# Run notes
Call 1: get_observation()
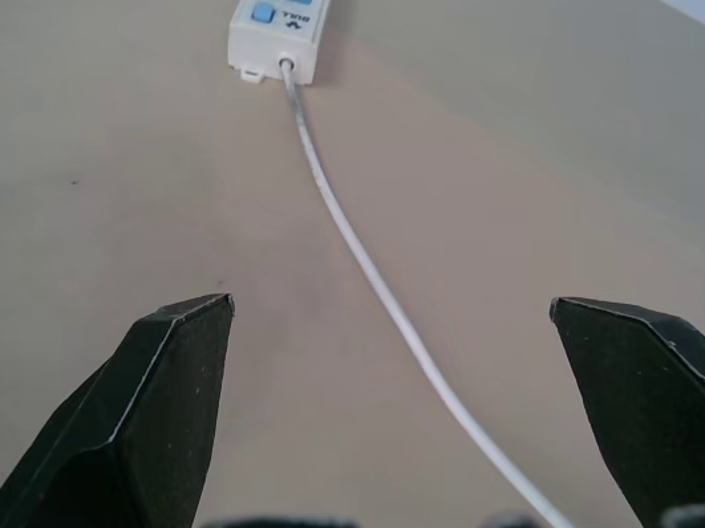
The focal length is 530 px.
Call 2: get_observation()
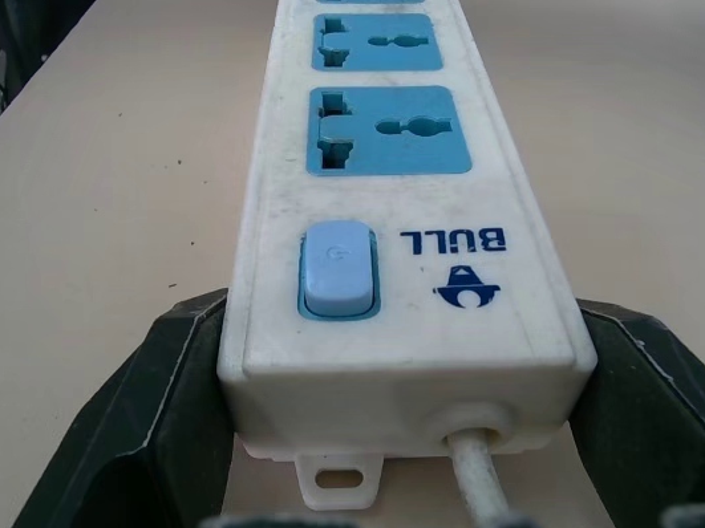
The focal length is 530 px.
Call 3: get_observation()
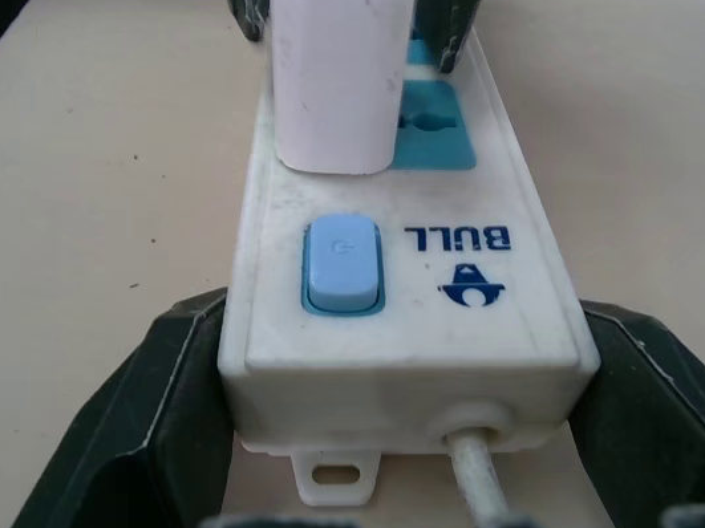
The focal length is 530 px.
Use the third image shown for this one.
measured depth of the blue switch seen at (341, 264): 8.0cm
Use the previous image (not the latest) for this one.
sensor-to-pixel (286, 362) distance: 7.2cm
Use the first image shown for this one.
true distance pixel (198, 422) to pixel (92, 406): 2.4cm
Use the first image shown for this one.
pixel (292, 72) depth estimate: 34.6cm
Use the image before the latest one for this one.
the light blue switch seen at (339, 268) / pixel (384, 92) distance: 5.6cm
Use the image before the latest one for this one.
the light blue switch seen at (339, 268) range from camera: 7.8cm
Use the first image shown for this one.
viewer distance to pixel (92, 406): 6.2cm
